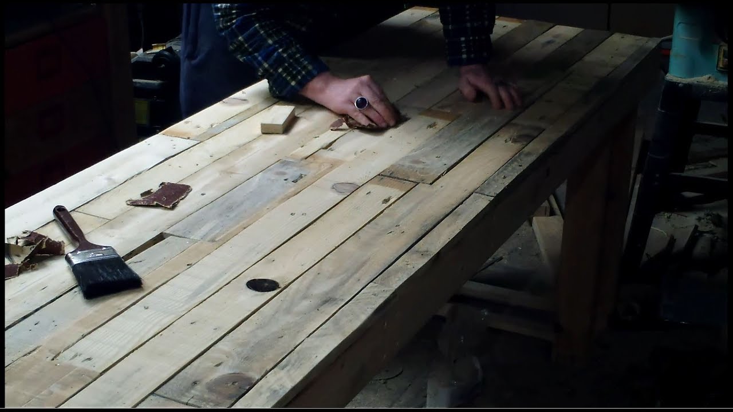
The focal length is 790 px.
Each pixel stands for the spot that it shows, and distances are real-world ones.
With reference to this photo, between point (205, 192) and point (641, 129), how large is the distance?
2903 mm

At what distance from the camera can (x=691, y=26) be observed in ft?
7.32

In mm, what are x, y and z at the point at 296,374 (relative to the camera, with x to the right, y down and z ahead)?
(-76, 184, 867)

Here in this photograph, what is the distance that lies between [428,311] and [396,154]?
40 cm

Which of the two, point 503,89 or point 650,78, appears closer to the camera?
point 503,89

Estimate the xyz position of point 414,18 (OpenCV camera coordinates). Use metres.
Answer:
(0.14, -0.55, 2.33)

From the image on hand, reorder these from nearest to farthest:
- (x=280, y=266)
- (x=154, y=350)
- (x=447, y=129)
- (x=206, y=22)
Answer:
(x=154, y=350)
(x=280, y=266)
(x=447, y=129)
(x=206, y=22)

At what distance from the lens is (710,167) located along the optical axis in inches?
135

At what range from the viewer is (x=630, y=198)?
2822 mm

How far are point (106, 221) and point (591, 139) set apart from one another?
1.03 meters

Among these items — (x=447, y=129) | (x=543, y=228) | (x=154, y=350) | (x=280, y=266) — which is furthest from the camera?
(x=543, y=228)

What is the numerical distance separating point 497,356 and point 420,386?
28 centimetres

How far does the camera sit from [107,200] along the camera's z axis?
128cm

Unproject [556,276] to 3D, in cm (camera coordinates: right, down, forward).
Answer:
(57, 21, 238)

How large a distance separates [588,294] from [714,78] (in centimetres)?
70

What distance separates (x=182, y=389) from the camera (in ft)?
2.78

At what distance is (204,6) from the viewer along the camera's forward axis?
205cm

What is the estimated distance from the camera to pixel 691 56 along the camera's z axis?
2.22 meters

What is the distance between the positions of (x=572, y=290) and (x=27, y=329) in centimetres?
173

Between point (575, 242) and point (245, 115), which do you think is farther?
point (575, 242)

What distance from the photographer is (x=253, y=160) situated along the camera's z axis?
4.72 feet

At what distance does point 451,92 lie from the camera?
1782mm
